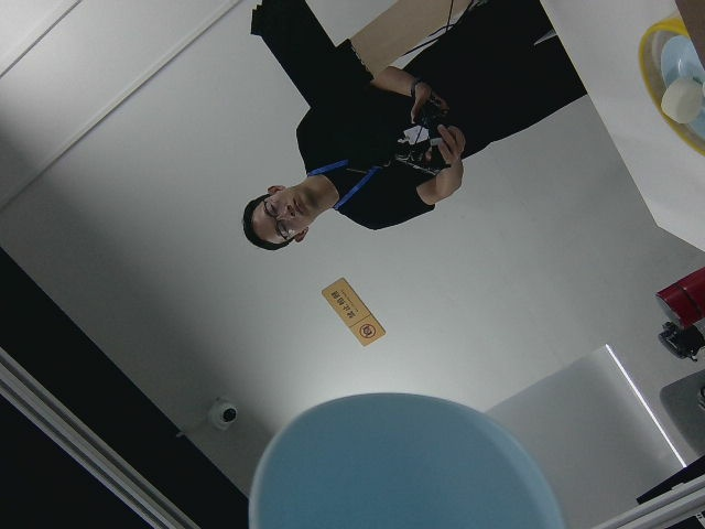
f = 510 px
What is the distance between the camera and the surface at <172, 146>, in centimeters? Its depth is about 250.3 centimeters.
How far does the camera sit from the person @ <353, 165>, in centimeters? Estimated at 120.3 centimeters.
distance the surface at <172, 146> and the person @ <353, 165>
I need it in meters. Roughly 1.610 meters in a straight line.
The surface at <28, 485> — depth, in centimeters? Roughly 233.1 centimeters.
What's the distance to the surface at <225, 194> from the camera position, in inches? Somewhere near 101.4 inches.
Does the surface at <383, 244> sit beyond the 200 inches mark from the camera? no
